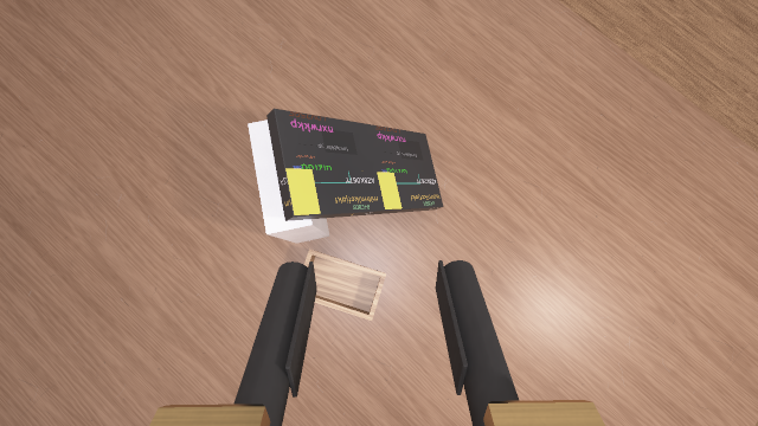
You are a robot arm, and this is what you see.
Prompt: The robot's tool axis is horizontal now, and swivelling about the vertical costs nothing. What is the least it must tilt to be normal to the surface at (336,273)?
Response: About 90°.

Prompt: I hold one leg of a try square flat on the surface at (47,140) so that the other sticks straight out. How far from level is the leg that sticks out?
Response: About 90°.

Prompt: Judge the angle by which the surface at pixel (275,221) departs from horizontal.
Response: About 0°.

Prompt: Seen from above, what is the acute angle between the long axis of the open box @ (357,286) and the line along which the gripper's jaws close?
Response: About 18°.

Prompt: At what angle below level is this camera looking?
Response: About 81°.

